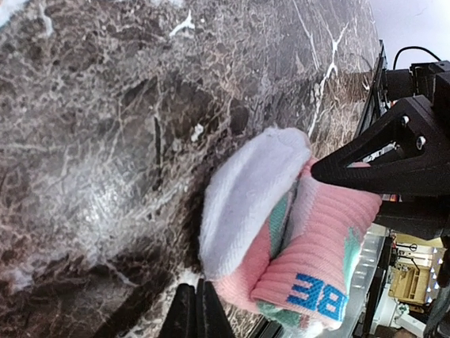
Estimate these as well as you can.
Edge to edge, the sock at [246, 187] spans 2.8 cm.
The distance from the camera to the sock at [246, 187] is 10.9 cm.
